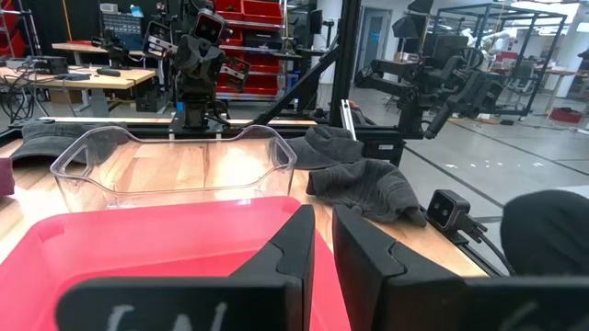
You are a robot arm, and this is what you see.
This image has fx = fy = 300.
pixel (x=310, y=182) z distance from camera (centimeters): 49.2
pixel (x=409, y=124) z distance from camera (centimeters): 77.0
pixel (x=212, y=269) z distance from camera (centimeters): 31.5
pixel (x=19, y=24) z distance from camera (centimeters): 350.9
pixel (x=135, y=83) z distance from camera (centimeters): 185.5
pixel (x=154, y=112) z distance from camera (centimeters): 207.9
